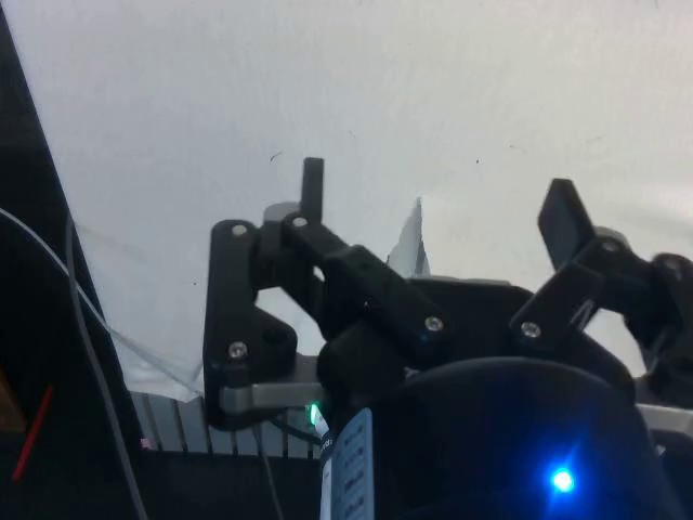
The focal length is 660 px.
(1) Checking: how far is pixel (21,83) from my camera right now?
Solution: Roughly 598 millimeters from the viewpoint.
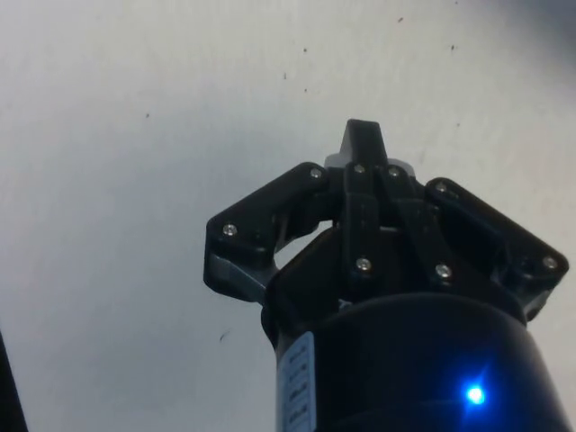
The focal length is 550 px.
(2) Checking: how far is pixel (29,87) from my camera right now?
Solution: Roughly 436 millimeters from the viewpoint.
